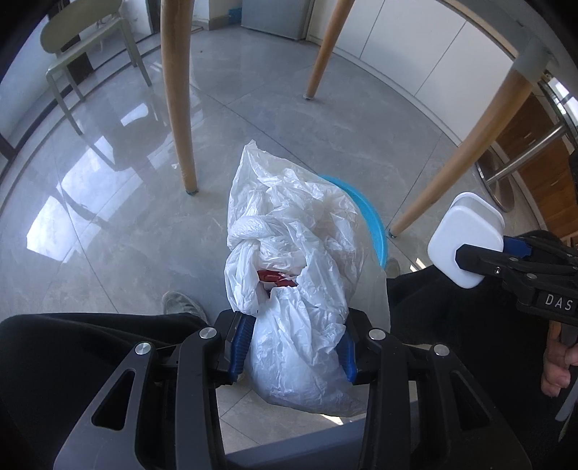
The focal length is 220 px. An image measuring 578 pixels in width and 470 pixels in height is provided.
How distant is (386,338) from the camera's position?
0.075 metres

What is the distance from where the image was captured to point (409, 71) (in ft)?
2.568

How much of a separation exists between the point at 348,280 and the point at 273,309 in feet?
0.123

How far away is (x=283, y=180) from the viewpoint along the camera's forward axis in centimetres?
13.2

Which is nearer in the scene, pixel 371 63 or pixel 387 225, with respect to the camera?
pixel 387 225

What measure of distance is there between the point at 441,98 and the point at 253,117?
0.953 m

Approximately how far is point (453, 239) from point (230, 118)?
32.76 inches

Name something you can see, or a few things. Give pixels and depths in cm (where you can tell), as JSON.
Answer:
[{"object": "container", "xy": [466, 239], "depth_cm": 12.0}, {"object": "knotted white trash bag", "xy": [289, 289], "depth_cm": 8.9}, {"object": "basket", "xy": [369, 217]}, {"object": "grey tiled floor", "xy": [126, 217], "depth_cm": 57.5}, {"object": "pale green chair", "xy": [87, 47]}, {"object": "grey shoe", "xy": [181, 304], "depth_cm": 48.9}]

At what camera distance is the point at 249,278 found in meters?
0.091

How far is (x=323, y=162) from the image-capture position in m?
0.726

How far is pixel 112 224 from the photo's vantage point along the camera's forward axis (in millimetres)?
559

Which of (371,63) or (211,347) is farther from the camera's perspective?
(371,63)

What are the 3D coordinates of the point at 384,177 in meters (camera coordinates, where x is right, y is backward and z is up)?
(0.341, -0.750, 0.228)

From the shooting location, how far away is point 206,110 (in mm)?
731

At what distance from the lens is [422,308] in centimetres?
33.4

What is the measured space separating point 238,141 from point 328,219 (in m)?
0.706

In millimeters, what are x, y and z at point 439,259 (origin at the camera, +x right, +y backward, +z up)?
(113, -143, -15)

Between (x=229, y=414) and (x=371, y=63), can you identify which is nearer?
(x=229, y=414)
